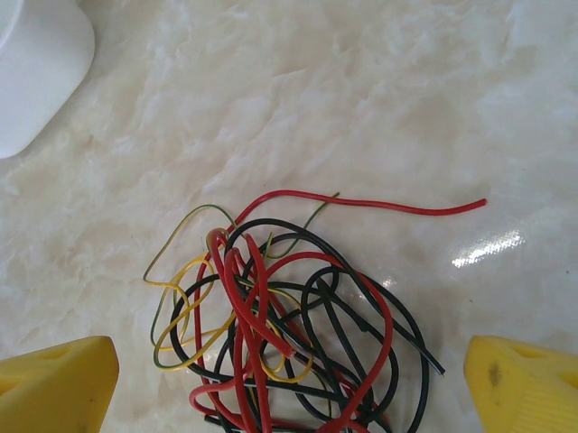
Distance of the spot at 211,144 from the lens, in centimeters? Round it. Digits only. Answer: 23
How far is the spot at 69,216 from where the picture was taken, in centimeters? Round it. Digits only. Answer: 27
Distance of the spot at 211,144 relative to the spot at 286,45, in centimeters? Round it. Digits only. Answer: 8
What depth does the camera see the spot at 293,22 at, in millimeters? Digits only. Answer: 222
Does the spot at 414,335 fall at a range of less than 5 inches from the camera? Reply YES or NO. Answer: NO.
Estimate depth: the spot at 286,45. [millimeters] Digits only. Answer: 222
